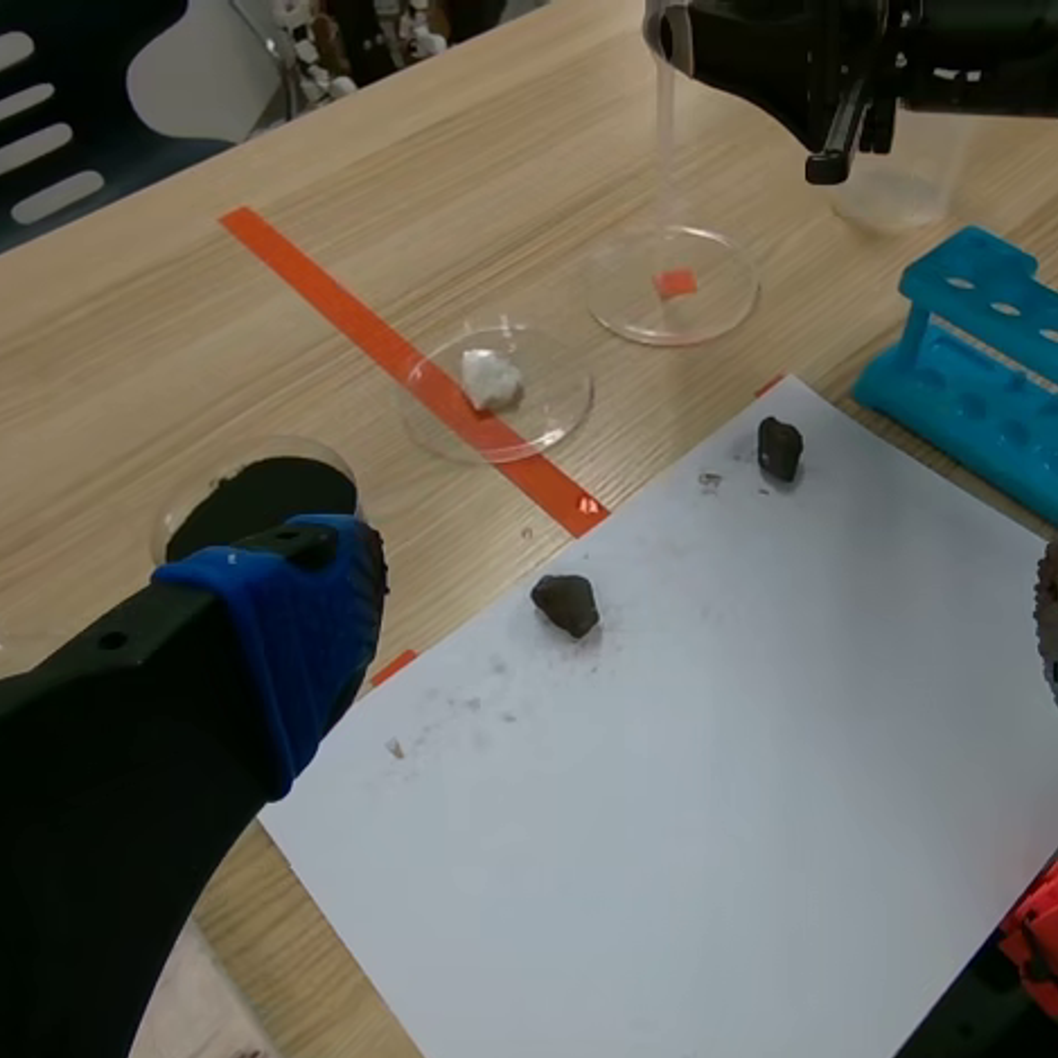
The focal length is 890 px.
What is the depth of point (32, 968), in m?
0.07
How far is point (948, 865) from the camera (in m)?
0.30
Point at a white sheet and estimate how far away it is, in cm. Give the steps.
Location: (763, 745)
Opposite edges: (554, 562), (909, 1032)
Apparent size = √((909 - 554)² + (1032 - 562)²) = 589 px
Actual size ≈ 21.1 cm
Distance from the camera = focal length · actual size / apparent size = 890 · 21.1 / 589 = 31.9 cm
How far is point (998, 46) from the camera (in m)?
0.28
